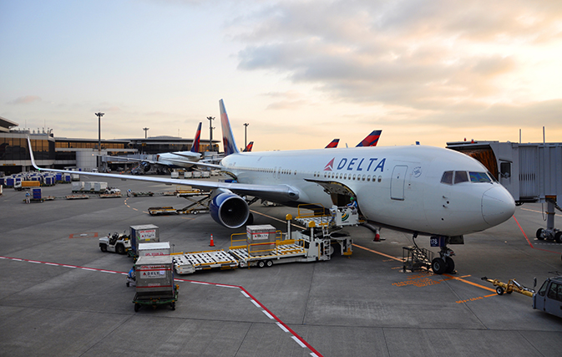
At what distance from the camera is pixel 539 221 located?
26094mm

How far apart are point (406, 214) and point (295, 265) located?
191 inches

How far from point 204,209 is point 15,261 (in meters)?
15.7

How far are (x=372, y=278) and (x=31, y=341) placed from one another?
10393 millimetres

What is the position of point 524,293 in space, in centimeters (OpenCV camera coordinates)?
(746, 352, 1127)

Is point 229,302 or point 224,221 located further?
point 224,221

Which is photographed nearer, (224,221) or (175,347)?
(175,347)

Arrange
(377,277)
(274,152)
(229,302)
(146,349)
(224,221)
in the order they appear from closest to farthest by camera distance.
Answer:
(146,349), (229,302), (377,277), (224,221), (274,152)

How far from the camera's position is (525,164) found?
1695 cm

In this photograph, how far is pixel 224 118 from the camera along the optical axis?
34719 mm

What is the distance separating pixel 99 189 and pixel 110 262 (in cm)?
3314

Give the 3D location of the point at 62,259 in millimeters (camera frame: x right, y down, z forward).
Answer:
(-9491, 3514, 15992)

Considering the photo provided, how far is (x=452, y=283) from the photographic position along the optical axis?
1292 cm

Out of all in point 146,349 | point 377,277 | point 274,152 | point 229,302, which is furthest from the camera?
point 274,152

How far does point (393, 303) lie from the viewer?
1109cm

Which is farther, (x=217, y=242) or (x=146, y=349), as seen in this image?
(x=217, y=242)

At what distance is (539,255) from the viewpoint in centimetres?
1683

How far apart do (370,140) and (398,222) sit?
97.7ft

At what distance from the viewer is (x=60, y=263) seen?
1534cm

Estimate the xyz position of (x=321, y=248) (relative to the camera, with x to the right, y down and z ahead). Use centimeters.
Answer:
(171, 300, 1577)

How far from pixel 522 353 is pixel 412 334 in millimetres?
2325

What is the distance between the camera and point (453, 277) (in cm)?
1364

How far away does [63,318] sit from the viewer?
33.0 feet
